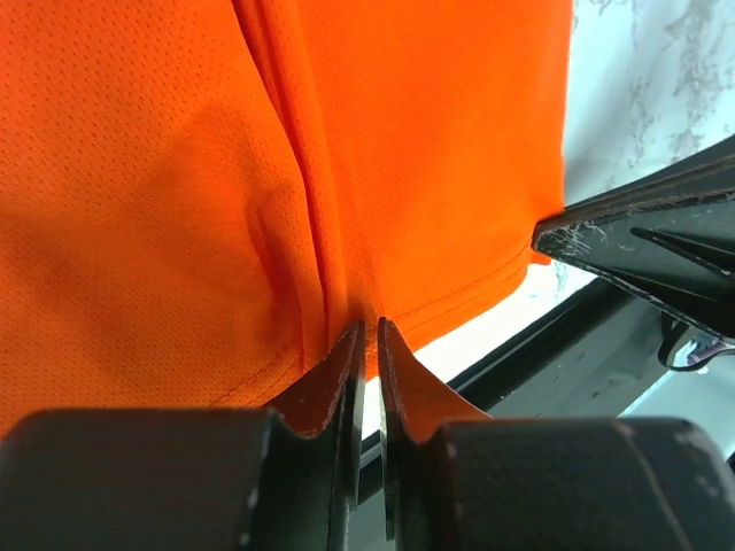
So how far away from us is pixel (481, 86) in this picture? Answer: ~134 mm
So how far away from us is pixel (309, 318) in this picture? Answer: ~127 mm
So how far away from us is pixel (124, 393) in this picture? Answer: ~112 mm
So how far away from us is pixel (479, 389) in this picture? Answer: ~228 mm
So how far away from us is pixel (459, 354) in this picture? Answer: ~197 mm
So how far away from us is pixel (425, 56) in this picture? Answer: ~121 mm
